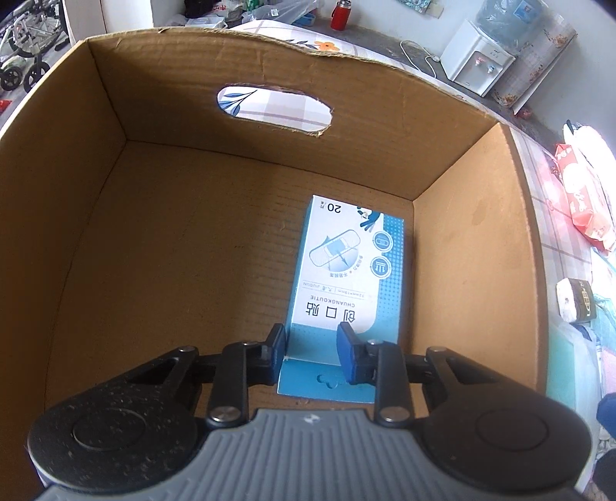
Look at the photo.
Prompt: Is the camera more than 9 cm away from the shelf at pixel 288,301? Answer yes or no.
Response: The camera can't see the shelf from here.

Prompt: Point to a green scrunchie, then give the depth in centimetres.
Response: I'd need a view that shows the green scrunchie, and this one doesn't.

